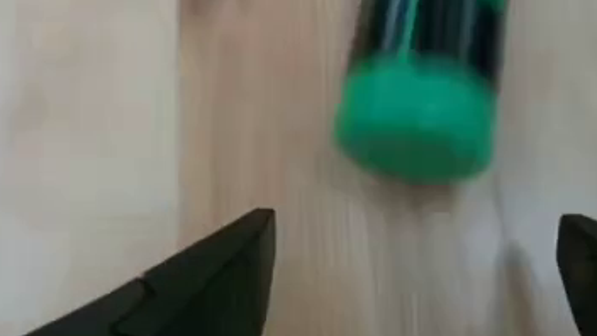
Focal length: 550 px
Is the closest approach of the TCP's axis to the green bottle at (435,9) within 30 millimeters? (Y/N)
N
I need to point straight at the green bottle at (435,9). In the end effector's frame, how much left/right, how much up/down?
right by 3 millimeters and up by 41 millimeters
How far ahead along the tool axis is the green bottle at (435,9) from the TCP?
20 millimeters
